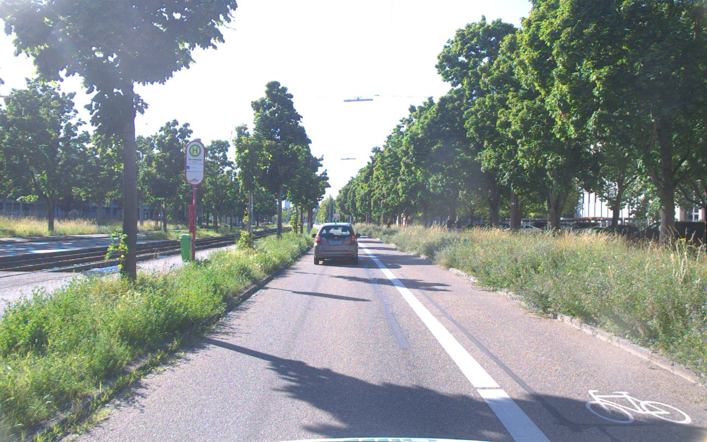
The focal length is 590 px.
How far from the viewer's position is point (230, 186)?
238 feet

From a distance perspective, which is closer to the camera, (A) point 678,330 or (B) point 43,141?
(A) point 678,330

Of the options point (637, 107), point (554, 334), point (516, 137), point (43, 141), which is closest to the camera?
point (554, 334)

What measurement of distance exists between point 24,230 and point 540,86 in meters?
54.5

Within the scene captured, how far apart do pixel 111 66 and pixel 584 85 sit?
13527mm

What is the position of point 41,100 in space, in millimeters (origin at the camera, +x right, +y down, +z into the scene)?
(-29917, -10462, 55874)

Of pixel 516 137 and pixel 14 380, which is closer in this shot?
pixel 14 380

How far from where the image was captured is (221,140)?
2890 inches

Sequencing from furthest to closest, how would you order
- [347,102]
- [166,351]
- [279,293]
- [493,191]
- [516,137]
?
[493,191], [347,102], [516,137], [279,293], [166,351]

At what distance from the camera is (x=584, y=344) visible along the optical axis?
7.56m

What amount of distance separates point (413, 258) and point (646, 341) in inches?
760

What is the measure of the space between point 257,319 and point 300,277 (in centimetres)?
733

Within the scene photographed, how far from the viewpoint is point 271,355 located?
701cm

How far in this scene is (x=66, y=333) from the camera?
5.97m

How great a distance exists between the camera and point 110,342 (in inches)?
222

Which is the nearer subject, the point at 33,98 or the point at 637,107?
the point at 637,107

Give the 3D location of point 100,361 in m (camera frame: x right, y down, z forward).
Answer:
(-2.44, 1.29, 5.60)

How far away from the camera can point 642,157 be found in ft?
67.0

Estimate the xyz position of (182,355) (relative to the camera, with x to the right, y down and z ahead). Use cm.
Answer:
(-204, 152, 687)

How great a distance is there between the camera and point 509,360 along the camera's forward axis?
22.5ft

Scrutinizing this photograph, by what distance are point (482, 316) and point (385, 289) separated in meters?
4.19

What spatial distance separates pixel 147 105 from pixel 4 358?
15.7 ft

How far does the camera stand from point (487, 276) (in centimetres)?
1387
